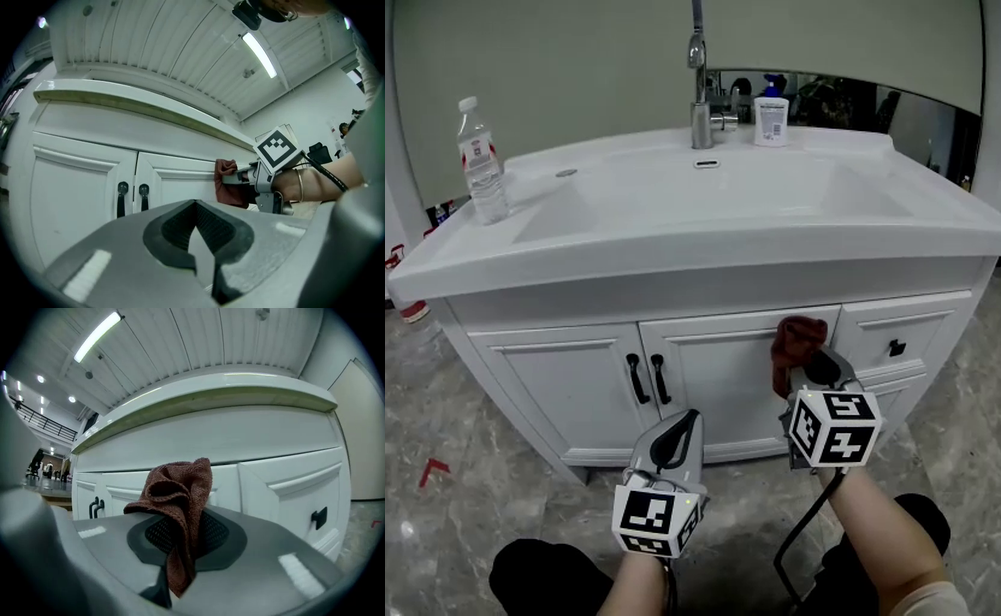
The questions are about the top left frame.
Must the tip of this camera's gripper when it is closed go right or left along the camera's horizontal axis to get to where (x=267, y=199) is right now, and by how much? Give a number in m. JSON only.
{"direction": "right", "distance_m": 0.126}

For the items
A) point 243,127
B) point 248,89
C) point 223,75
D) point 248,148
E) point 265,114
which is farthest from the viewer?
point 243,127

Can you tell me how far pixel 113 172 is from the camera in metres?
0.130

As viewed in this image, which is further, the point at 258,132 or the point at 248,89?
the point at 258,132

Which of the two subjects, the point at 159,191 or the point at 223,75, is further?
the point at 223,75

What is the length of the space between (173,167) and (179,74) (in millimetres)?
2375

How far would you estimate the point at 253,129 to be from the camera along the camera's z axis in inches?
98.76

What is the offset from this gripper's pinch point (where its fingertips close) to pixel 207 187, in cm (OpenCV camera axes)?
(3.0, 3.5, 12.4)

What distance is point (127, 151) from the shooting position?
0.155m

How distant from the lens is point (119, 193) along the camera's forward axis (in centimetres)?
12.1

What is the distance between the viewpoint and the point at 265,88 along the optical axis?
5.845ft

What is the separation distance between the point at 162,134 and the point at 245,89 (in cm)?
285.5

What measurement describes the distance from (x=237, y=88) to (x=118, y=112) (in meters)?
2.800

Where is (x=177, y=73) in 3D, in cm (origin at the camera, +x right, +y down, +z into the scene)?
(-37.0, -183.1, 162.8)

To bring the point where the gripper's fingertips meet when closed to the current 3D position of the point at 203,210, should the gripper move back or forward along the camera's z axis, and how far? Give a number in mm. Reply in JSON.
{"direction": "back", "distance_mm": 20}

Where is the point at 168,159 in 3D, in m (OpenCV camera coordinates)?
(-0.056, 0.010, 0.196)

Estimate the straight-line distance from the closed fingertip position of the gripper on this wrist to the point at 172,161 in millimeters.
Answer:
112

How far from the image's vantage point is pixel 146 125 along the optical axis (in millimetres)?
189

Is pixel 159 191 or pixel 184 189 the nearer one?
pixel 159 191

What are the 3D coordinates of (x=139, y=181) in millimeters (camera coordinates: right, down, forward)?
(-100, 50, 151)

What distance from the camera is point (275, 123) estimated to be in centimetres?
194.4

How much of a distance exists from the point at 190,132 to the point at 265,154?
7.57 inches

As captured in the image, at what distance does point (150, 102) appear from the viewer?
0.581 ft

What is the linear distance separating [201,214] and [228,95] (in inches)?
113.98

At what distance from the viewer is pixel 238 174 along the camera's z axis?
0.186 m

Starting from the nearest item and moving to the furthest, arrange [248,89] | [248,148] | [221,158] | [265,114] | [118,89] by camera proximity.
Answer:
1. [118,89]
2. [221,158]
3. [248,148]
4. [248,89]
5. [265,114]

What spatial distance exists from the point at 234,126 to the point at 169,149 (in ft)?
9.281
